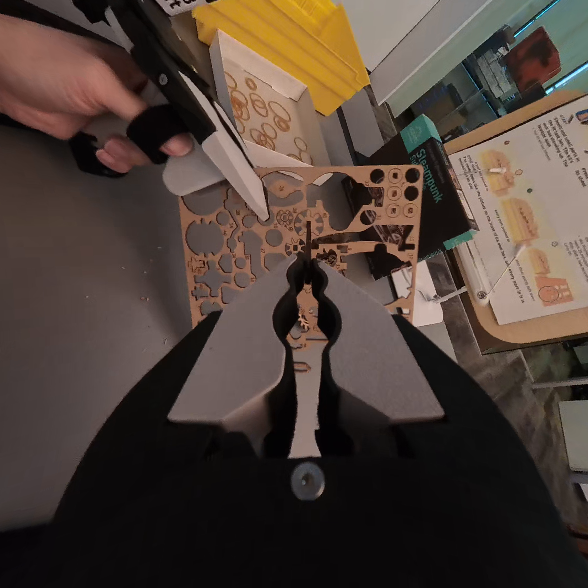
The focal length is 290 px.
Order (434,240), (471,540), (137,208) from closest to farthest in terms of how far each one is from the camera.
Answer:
1. (471,540)
2. (137,208)
3. (434,240)

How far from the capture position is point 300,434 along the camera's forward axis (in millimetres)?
310

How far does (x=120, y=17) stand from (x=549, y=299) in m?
0.523

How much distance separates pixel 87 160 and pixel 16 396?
17.0cm

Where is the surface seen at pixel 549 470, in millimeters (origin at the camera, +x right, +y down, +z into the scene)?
(2433, 1658, 2617)

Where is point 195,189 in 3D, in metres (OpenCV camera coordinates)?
(-0.069, -0.076, 0.207)

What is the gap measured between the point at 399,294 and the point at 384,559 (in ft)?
1.681

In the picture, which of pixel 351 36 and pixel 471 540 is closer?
pixel 471 540

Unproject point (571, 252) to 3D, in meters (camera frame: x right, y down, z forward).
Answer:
(0.380, -0.058, 0.362)

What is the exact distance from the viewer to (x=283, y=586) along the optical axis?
0.042 m

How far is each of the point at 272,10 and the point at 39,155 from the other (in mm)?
346

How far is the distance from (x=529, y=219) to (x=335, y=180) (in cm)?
31.1

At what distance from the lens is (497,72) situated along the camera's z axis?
8.632 feet

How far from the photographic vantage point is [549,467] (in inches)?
104.23

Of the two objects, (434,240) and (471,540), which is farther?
(434,240)

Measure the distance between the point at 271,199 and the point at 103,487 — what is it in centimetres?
28.8

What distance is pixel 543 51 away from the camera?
2653mm

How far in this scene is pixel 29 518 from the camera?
18.5 cm

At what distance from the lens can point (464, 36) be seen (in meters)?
2.490

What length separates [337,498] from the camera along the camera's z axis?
4.9cm

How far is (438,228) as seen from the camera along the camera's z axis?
39.2cm

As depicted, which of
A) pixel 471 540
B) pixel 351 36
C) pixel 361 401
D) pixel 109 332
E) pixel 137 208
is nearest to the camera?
pixel 471 540

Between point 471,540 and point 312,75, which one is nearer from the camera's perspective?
point 471,540
